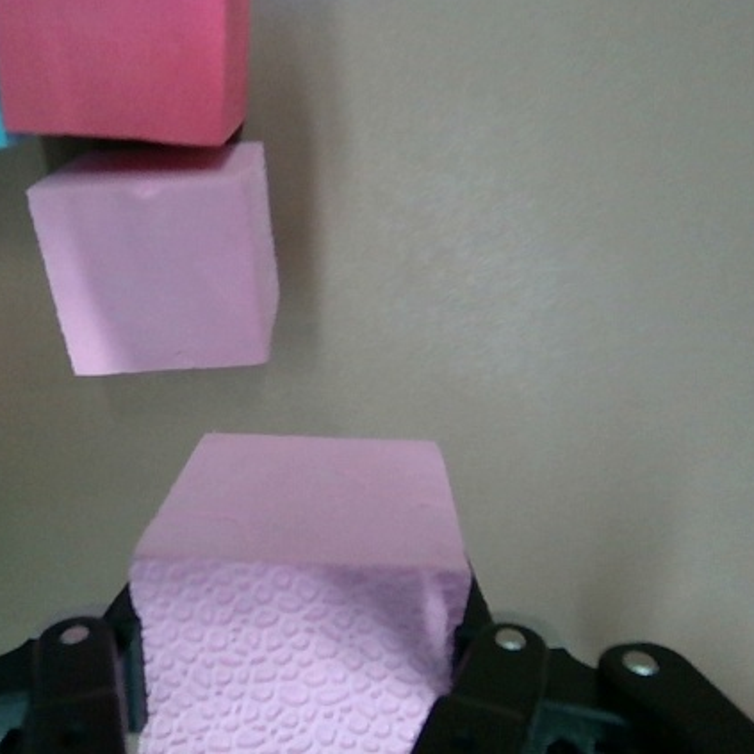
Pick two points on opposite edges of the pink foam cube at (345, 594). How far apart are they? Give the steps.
Real size ≈ 6.0 cm
Edge pixels: (132, 594), (466, 594)
Size in the image = 466 - 132 = 334 px
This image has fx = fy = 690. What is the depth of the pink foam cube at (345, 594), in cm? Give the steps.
Distance from the camera = focal length · real size / size in the image = 690 · 6.0 / 334 = 12.4 cm
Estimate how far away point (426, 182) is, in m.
0.254
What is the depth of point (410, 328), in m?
0.279
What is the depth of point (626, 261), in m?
0.271
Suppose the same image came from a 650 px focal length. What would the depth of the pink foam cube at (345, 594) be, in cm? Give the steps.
Distance from the camera = focal length · real size / size in the image = 650 · 6.0 / 334 = 11.7 cm
